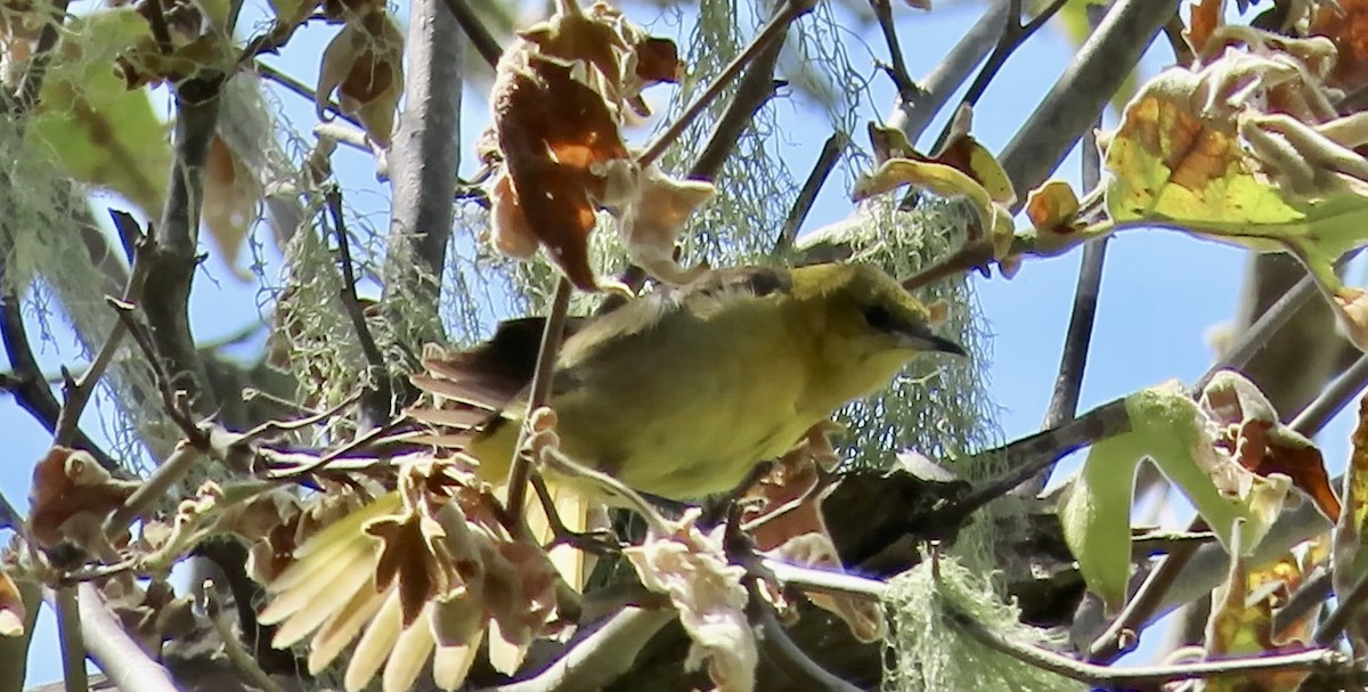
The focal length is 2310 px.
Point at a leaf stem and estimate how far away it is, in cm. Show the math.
Position in the image: (538, 389)
Edges: (511, 509), (566, 279)
Size in pixels = sqrt((566 - 511)**2 + (509 - 279)**2) = 236 px
Real size ~ 4.2 cm
Depth = focal length * real size / size in pixels = 2310 * 4.2 / 236 = 41.1 cm
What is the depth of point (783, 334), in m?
0.605
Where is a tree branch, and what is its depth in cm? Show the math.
Position in the image: (182, 244)
Edges: (190, 405), (193, 80)
Size in pixels = sqrt((193 - 190)**2 + (405 - 80)**2) = 325 px
Real size ~ 7.6 cm
Depth = focal length * real size / size in pixels = 2310 * 7.6 / 325 = 54.0 cm
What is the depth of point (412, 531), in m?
0.400
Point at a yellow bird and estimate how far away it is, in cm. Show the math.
Position in the image: (690, 375)
Edges: (415, 416), (952, 342)
Size in pixels = sqrt((952 - 415)**2 + (416 - 342)**2) = 542 px
Real size ~ 13.7 cm
Depth = focal length * real size / size in pixels = 2310 * 13.7 / 542 = 58.4 cm
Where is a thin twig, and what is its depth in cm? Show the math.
Position in the image: (1076, 317)
Edges: (1035, 493), (1099, 121)
Size in pixels = sqrt((1099 - 1035)**2 + (493 - 121)**2) = 377 px
Real size ~ 11.3 cm
Depth = focal length * real size / size in pixels = 2310 * 11.3 / 377 = 69.2 cm
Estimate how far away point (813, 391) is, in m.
0.602
